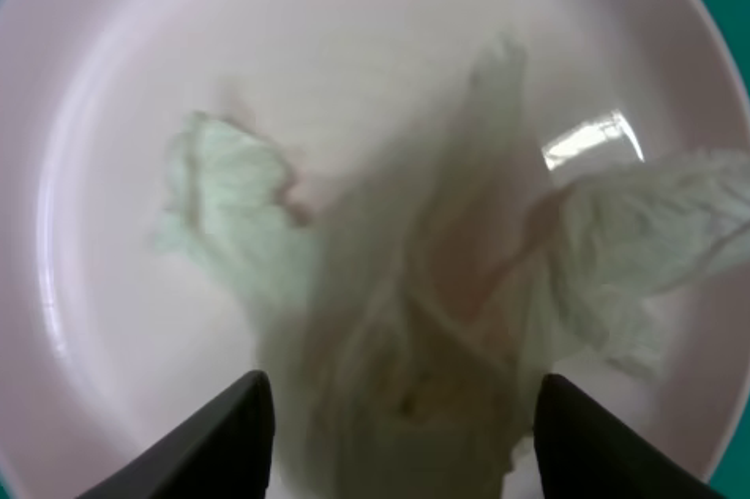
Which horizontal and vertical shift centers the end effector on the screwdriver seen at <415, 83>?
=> not in the image
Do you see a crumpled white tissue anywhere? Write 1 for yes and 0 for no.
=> 1
